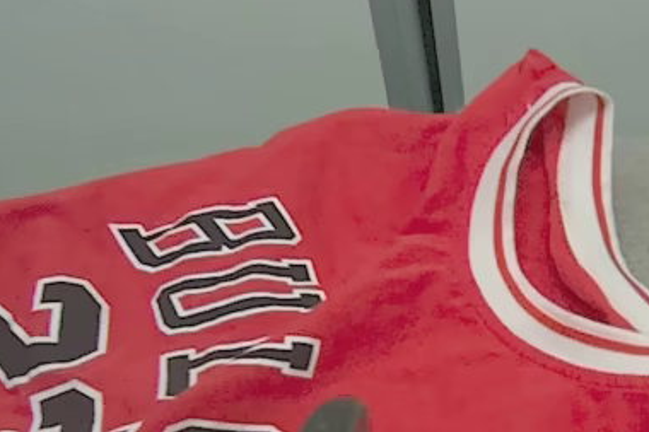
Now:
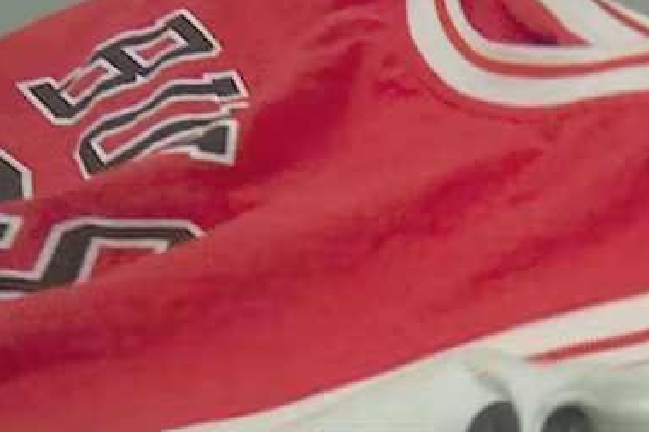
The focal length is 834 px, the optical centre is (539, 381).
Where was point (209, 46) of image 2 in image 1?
[291, 235]
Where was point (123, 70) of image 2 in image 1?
[211, 238]
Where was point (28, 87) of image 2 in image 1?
[118, 229]
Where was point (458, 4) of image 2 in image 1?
[515, 255]
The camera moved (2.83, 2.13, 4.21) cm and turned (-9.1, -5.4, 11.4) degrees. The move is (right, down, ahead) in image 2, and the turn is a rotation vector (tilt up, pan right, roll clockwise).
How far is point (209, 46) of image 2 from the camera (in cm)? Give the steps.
Same point in image 1: (291, 235)
Lens distortion: small
Corrected for the turn = (291, 235) rotated by (9.1, 5.4, -11.4) degrees = (330, 146)
Parallax in x = 330 − 209 = 121 px
Pixels from centre = 330 − 539 = -209 px
Depth = (focal length × move right − pixels from centre × move ahead) / parallax = (834 × 2.83 − (-209) × 4.21) / 121 = (2360.22 − (-879.89)) / 121 = 3240.11 / 121 = 26.8 cm
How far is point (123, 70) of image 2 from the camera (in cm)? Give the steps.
Same point in image 1: (211, 238)
Lens distortion: small
Corrected for the turn = (211, 238) rotated by (9.1, 5.4, -11.4) degrees = (254, 166)
Parallax in x = 254 − 123 = 131 px
Pixels from centre = 254 − 539 = -285 px
Depth = (focal length × move right − pixels from centre × move ahead) / parallax = (834 × 2.83 − (-285) × 4.21) / 131 = (2360.22 − (-1199.85)) / 131 = 3560.07 / 131 = 27.2 cm
